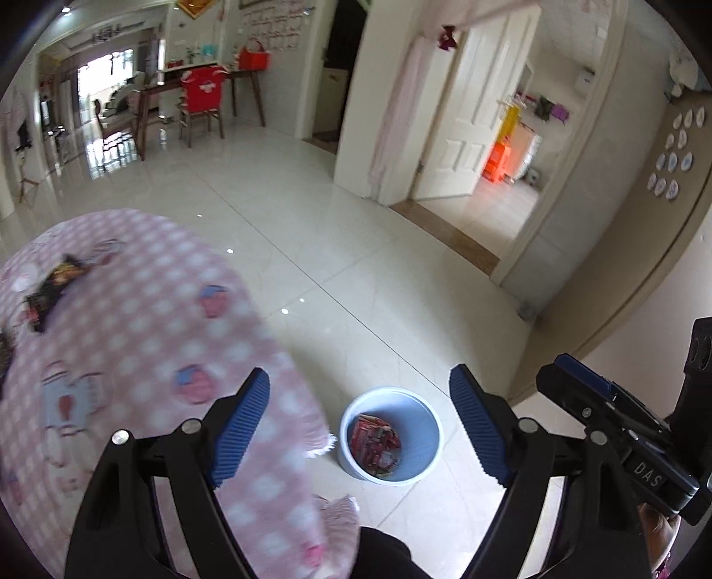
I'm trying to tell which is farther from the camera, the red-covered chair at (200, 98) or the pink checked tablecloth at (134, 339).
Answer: red-covered chair
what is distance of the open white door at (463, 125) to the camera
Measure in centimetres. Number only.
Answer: 149
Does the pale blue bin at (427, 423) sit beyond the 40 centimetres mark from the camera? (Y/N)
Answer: Y
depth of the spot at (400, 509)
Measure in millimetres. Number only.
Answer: 627
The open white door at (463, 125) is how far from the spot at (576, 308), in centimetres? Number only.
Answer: 140
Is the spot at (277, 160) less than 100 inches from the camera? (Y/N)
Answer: Y
